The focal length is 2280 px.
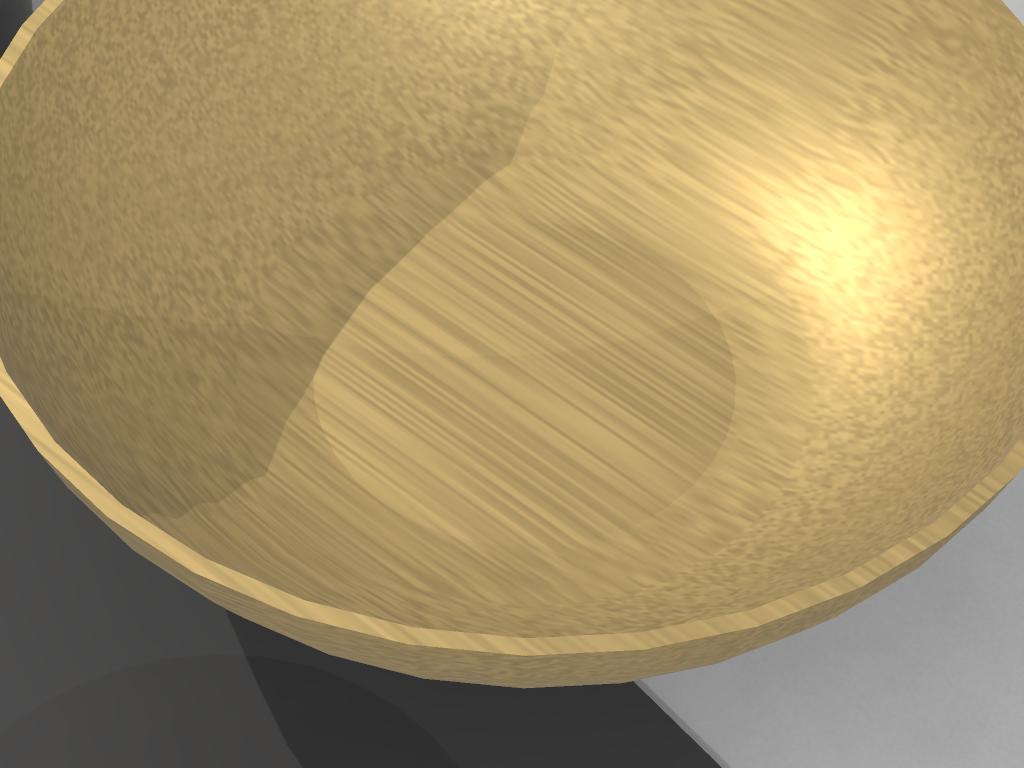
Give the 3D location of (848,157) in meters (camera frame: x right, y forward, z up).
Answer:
(0.066, 0.446, 0.044)

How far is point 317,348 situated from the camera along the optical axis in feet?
1.432

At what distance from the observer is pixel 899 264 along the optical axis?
1.417ft

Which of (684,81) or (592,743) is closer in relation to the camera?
(592,743)

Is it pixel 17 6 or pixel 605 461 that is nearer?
pixel 605 461

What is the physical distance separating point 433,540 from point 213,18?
115 mm

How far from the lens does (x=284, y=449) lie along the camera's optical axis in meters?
0.419

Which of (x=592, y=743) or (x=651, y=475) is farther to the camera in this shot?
(x=651, y=475)

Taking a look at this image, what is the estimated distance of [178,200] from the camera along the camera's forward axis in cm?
43.8

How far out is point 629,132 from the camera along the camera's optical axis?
465 mm

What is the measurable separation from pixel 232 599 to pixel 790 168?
166mm

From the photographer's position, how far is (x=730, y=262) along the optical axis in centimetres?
45.1

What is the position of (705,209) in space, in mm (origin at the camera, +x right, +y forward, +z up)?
(39, 458, 35)

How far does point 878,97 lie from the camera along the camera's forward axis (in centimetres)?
44.3

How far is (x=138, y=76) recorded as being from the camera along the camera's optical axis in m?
0.435

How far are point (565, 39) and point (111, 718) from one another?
0.170 meters

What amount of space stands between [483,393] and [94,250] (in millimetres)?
77
